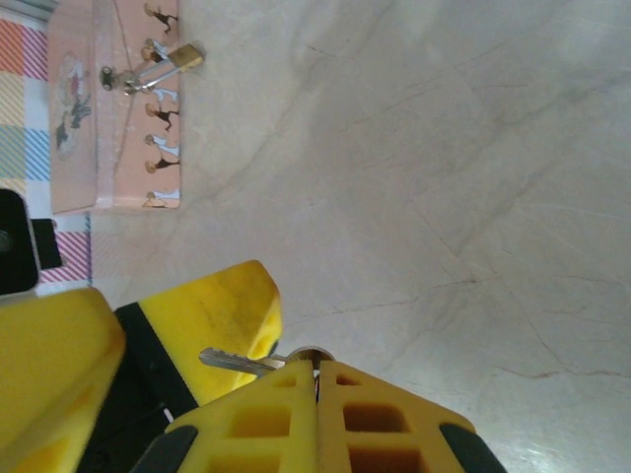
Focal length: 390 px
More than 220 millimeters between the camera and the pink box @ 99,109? yep
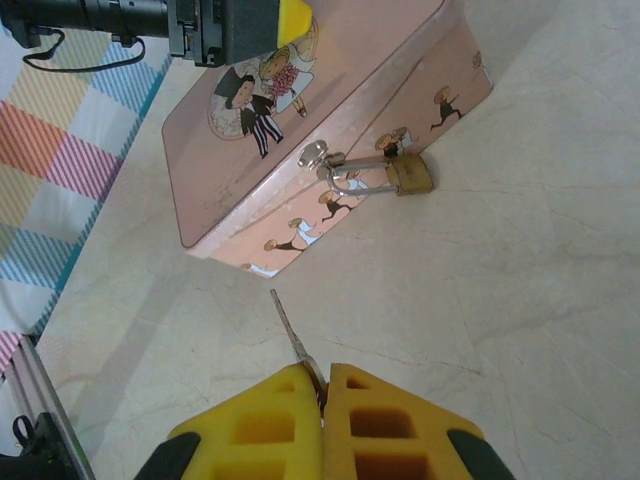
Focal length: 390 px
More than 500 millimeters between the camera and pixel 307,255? nope
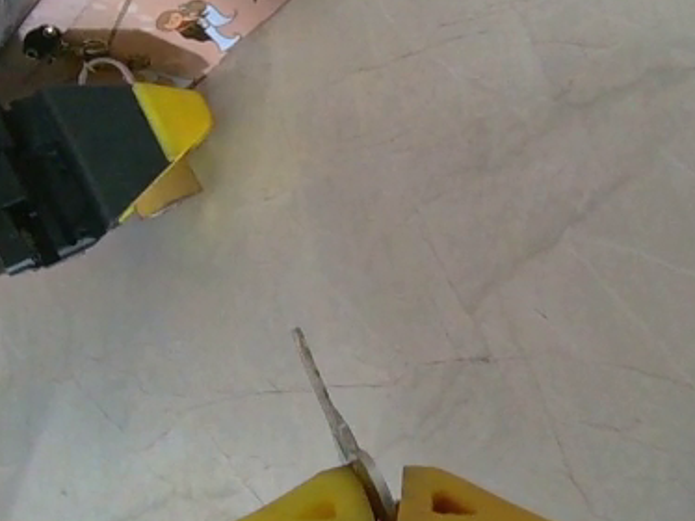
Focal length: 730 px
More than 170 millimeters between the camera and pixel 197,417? yep
